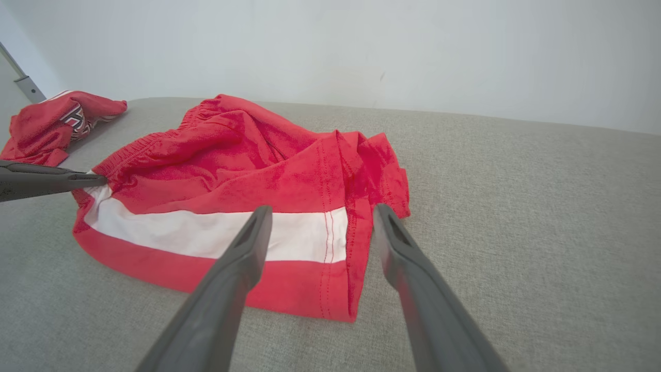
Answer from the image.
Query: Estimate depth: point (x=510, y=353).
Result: Around 153 millimeters.
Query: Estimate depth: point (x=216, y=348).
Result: Around 59 millimeters.
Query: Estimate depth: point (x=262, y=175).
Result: Around 208 millimeters.
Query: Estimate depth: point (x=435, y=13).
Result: Around 426 millimeters.
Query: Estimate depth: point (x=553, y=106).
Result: Around 459 millimeters.
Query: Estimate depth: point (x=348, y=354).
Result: Around 163 millimeters.
